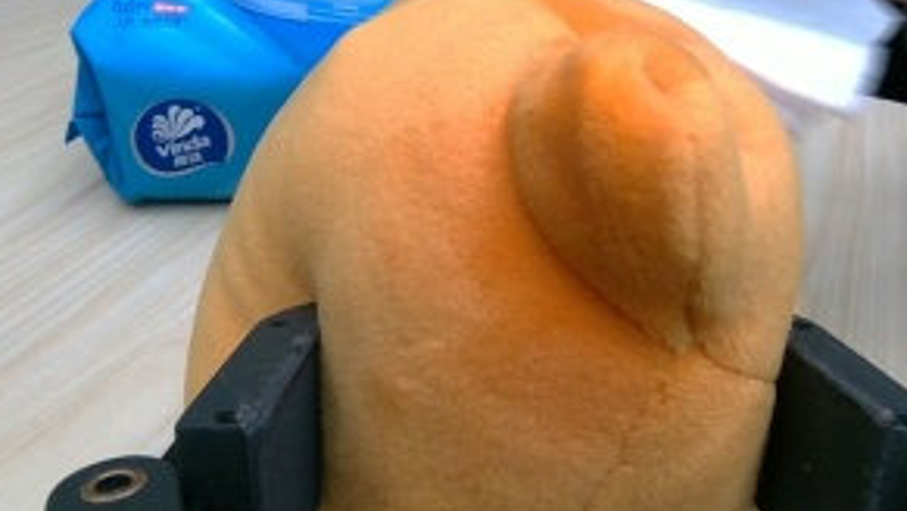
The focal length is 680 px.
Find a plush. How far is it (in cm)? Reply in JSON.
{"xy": [512, 338], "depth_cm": 7.2}
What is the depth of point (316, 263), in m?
0.08
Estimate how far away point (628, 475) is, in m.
0.07
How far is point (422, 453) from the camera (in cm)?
7.4
